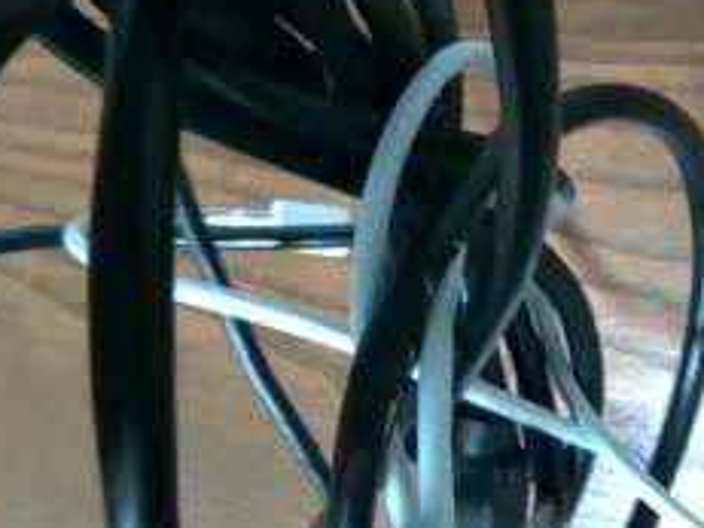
Checking: how far is the surface at (x=193, y=315) from my camera right now (centimeters)?
roughly 30.9 centimetres
Please report the distance between the lens and the surface at (x=617, y=132). (in centimeters)
roughly 21.4 centimetres
which one is more distant the surface at (x=470, y=206) or the surface at (x=647, y=373)
the surface at (x=647, y=373)
how far apart the surface at (x=193, y=315) and the surface at (x=592, y=486)
(in centimeters)
roughly 13.6 centimetres
